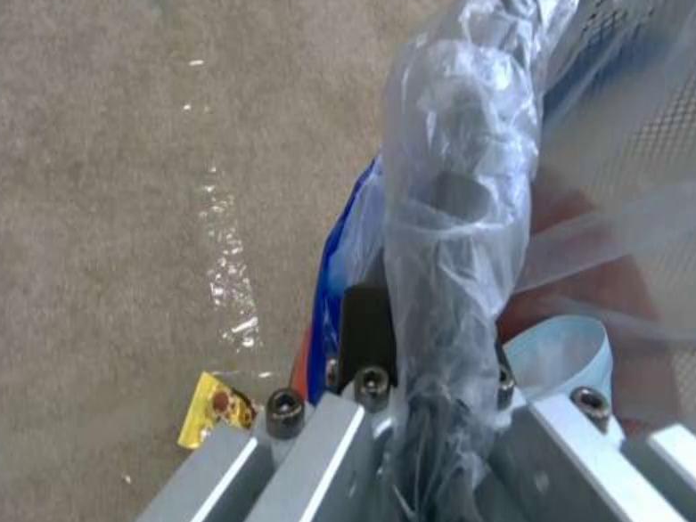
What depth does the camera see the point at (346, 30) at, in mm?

Roughly 696 mm from the viewpoint.

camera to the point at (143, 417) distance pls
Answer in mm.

That's 408 mm.

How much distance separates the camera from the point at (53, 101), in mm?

Maybe 491 mm.

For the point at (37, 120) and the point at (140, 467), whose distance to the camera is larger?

It would be the point at (37, 120).

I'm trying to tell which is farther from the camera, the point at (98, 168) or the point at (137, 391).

My answer is the point at (98, 168).

